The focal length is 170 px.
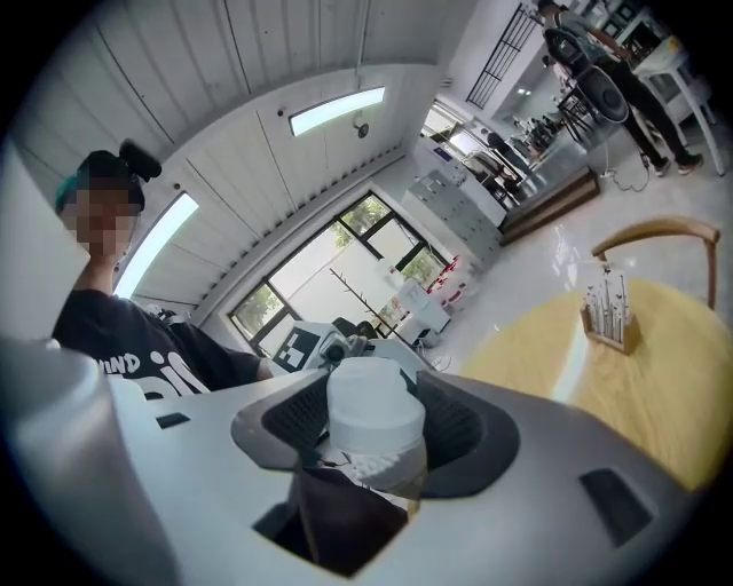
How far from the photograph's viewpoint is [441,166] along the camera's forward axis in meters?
2.822

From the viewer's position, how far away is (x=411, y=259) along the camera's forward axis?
3.225 metres

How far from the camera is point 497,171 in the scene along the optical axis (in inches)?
125.74

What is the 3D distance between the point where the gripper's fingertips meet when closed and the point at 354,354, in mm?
71

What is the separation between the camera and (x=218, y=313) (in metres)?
2.322

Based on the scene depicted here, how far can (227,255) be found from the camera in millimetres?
2064

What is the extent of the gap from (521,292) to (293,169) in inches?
121.10

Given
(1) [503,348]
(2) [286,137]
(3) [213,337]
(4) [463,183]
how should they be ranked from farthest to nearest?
(4) [463,183], (3) [213,337], (2) [286,137], (1) [503,348]

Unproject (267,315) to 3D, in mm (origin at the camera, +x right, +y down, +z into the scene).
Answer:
(-1791, 460, 2676)

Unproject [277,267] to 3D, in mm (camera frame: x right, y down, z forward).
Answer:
(-1664, -373, 2813)

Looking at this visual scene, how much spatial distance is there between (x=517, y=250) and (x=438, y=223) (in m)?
1.288

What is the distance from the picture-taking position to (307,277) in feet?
9.481

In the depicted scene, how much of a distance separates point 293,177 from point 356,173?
133.7 centimetres

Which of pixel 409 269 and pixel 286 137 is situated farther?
pixel 409 269

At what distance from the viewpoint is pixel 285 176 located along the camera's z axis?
1895 mm

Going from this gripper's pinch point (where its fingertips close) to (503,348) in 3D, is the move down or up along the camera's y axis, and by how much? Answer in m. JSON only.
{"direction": "down", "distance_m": 0.106}

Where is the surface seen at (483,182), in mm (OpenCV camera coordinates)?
(2473, -2353, 3099)

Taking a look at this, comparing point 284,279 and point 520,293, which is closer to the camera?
point 520,293

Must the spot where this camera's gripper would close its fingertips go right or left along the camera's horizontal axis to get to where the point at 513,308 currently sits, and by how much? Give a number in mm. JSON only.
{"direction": "right", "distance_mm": 1420}

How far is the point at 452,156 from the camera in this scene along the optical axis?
3370 millimetres

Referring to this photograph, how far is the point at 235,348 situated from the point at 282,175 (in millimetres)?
2679

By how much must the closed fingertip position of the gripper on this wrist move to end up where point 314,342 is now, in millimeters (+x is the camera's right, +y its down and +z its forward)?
(-57, 7, 76)

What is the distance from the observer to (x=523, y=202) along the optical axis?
244.2 cm

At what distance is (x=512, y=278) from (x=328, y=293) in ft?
8.870

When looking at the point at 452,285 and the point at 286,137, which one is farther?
the point at 452,285

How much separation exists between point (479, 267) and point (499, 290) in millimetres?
850

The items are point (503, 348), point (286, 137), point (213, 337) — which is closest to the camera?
point (503, 348)
